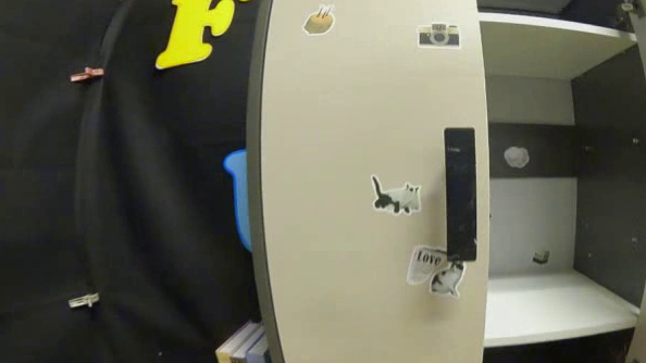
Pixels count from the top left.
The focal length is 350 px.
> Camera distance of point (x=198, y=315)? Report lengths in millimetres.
roughly 867 mm
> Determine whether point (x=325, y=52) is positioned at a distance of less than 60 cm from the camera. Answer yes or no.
yes
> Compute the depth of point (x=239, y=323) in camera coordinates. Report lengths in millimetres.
roughly 848 mm
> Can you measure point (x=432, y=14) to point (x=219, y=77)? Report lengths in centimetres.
roughly 64.5 cm
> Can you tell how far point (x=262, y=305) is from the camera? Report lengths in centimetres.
roughly 40.3 cm
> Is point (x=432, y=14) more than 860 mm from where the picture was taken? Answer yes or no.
no
